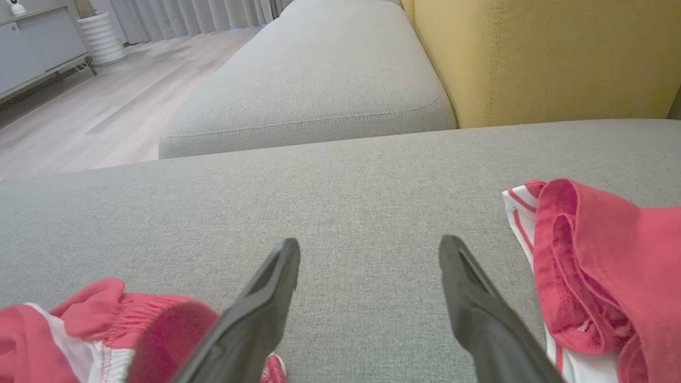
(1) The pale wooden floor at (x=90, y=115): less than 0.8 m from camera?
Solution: no
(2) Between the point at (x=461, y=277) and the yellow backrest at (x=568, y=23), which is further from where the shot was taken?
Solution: the yellow backrest at (x=568, y=23)
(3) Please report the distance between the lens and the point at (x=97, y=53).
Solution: 3.022 m
